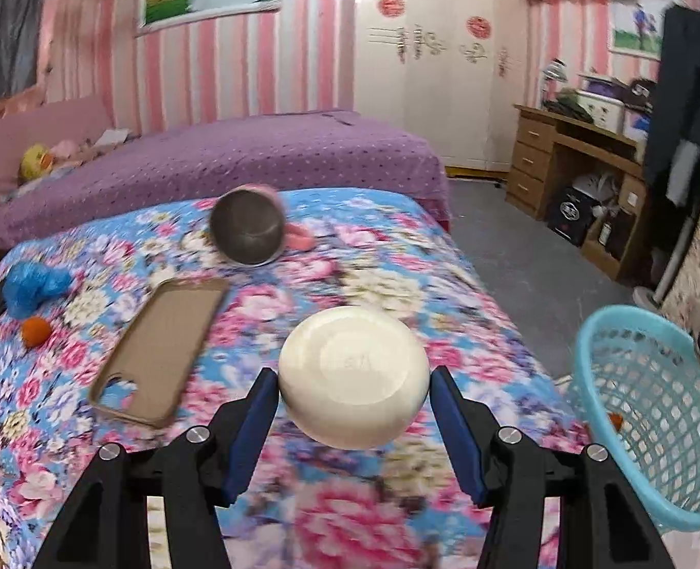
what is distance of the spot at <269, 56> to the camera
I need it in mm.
Around 2169 mm.
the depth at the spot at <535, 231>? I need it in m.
Around 1.670 m.
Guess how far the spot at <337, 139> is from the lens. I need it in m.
Around 0.979 m.
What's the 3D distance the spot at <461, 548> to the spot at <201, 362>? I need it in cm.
Around 19.4 cm.
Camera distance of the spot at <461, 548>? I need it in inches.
Around 4.1 in.
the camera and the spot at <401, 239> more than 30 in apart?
No.
